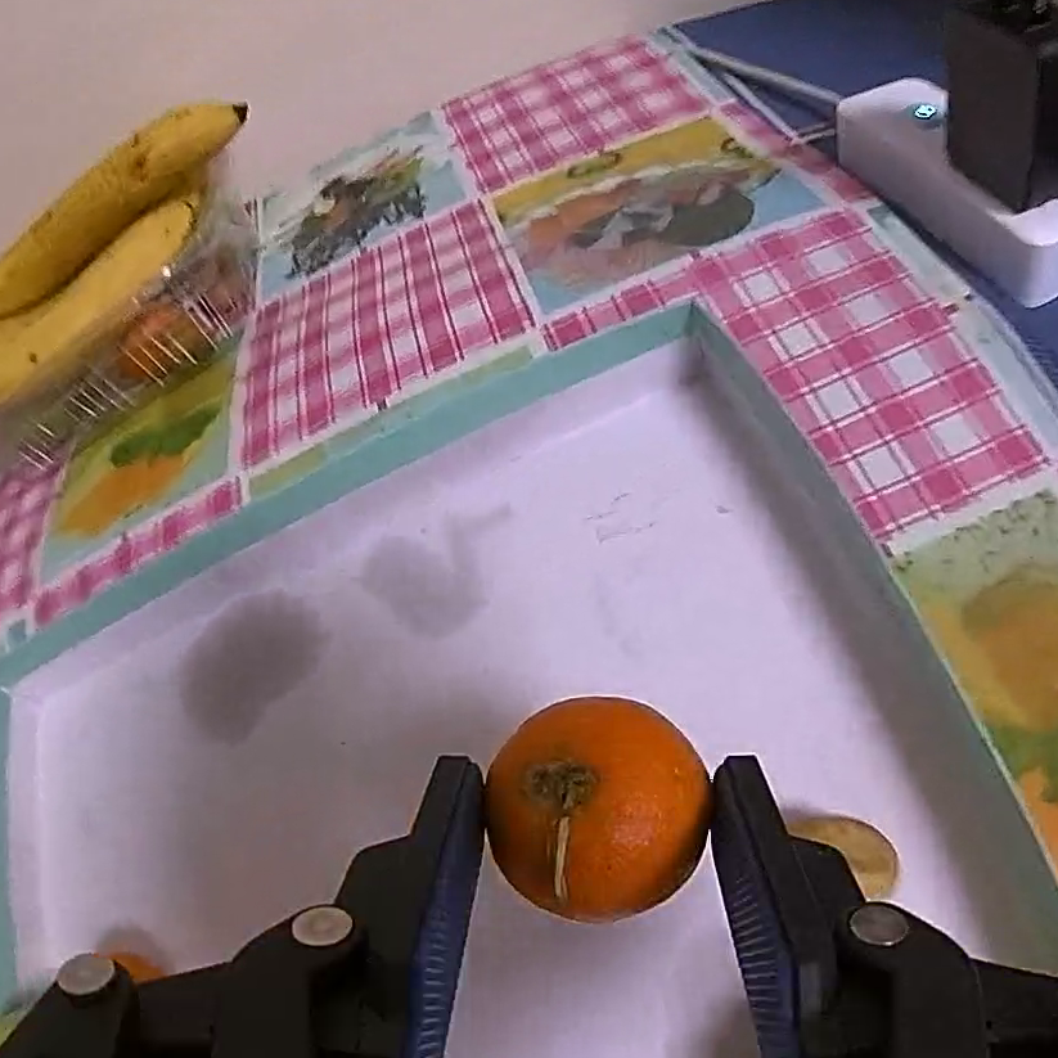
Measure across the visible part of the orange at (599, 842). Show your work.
Physical size ≈ 3.3 cm
Endpoints: (599, 696), (599, 922)
Size in pixels = 922 − 696 = 226 px
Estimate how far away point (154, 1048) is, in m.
0.060
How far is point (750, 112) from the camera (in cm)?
32.1
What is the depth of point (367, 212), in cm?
35.9
